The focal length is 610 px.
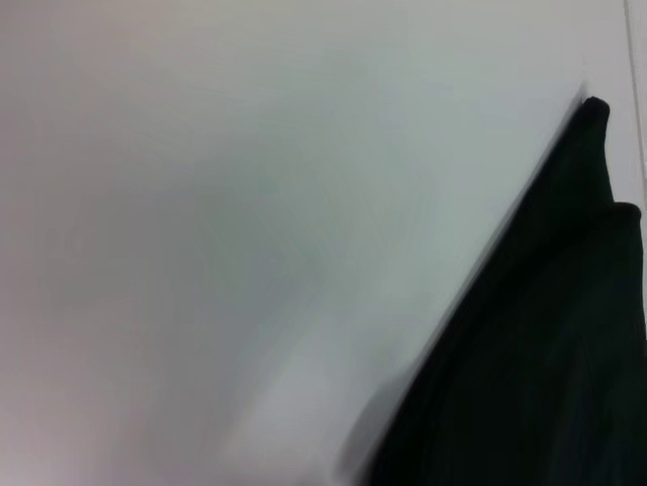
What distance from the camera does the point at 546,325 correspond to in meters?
0.243

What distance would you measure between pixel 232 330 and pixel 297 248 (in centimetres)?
2.8

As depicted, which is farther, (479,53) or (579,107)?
(579,107)

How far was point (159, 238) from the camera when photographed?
128 millimetres

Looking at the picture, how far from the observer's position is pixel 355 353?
0.181m

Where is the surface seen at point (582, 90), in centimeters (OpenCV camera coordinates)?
(12.2, -7.1, 28.6)

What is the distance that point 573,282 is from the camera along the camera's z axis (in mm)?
256

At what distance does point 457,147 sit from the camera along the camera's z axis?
21.1 cm

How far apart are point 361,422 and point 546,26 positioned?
0.175 m

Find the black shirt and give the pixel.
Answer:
[546, 355]

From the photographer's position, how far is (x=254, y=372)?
15.2cm

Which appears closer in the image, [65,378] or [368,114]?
[65,378]

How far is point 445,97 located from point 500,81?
1.53 inches

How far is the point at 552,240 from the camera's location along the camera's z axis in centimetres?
25.5

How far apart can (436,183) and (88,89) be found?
12.1 cm

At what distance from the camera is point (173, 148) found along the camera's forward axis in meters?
0.128

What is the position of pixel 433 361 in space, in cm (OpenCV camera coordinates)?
(3.9, 3.9, 20.8)
